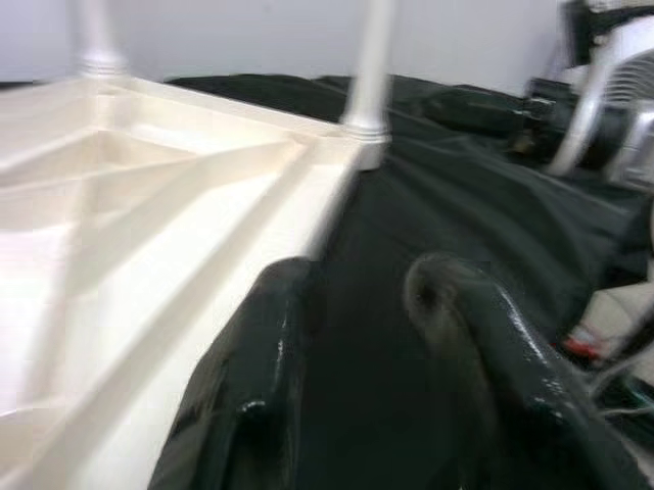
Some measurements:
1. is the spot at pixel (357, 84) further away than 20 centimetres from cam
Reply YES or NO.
YES.
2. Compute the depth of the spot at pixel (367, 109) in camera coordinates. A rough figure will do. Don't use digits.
Forty-two centimetres.
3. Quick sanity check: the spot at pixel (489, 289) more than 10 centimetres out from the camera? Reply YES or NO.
NO.
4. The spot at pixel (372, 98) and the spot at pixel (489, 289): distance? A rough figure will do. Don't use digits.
Thirty-eight centimetres.
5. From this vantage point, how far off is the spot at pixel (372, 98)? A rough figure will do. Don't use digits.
Forty-two centimetres.
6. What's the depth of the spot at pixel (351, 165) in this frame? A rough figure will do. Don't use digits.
Forty centimetres.
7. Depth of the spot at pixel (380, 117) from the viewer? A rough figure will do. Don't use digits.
Forty-four centimetres.
